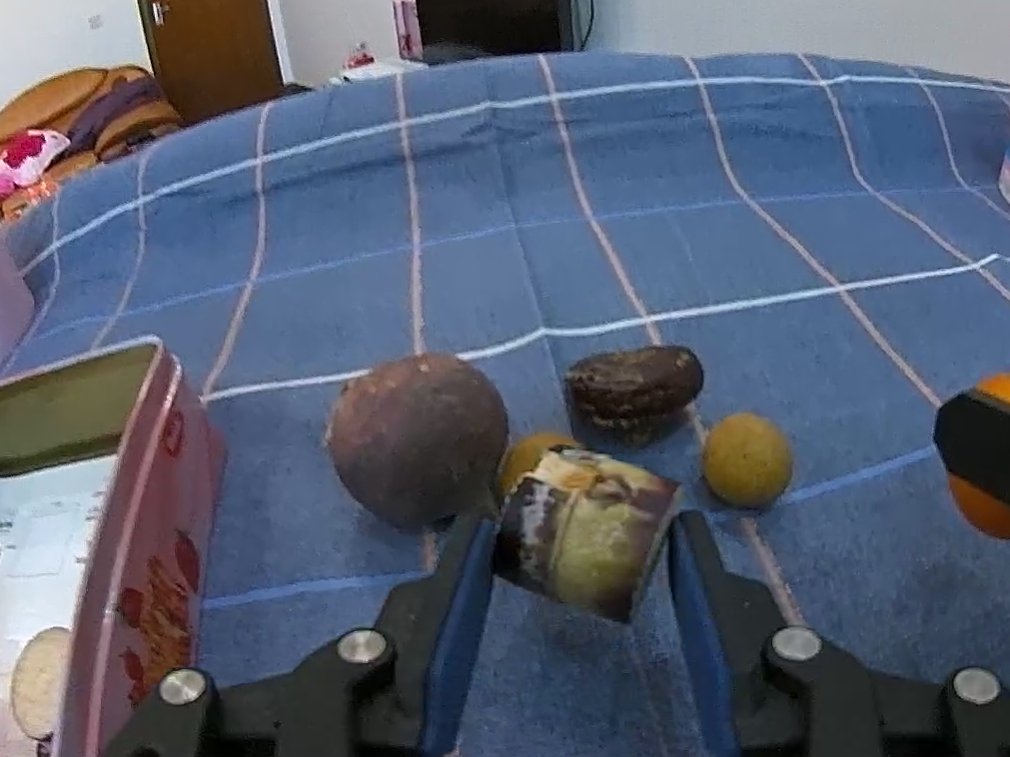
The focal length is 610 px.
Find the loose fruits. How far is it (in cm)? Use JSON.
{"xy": [417, 442], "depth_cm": 14.5}
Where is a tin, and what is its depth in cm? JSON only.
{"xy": [138, 491], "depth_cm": 12.9}
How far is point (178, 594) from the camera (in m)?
0.135
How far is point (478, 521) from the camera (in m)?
0.113
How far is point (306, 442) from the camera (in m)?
0.193
